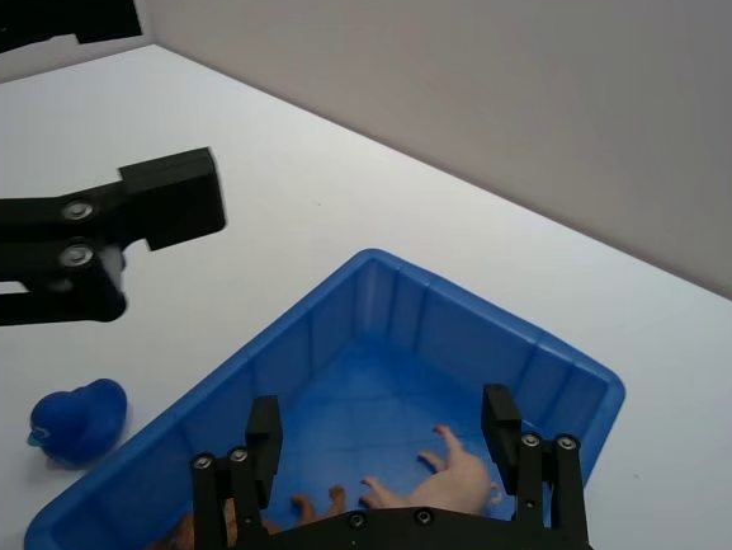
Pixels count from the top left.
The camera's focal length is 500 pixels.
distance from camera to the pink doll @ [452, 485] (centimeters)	26.6
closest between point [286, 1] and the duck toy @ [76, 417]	duck toy @ [76, 417]
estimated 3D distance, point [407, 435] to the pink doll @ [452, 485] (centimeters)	5.3
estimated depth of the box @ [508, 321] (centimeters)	29.9
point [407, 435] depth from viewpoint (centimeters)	31.3
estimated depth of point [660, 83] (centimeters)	39.1
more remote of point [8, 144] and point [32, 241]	point [8, 144]
